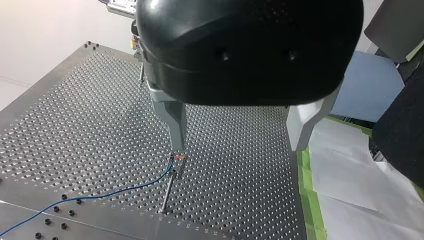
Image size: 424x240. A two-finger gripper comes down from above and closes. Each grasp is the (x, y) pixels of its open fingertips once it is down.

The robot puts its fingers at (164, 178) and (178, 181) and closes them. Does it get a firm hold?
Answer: Yes

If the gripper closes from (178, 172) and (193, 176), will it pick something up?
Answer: No

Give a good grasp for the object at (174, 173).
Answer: [[162, 181], [179, 184]]

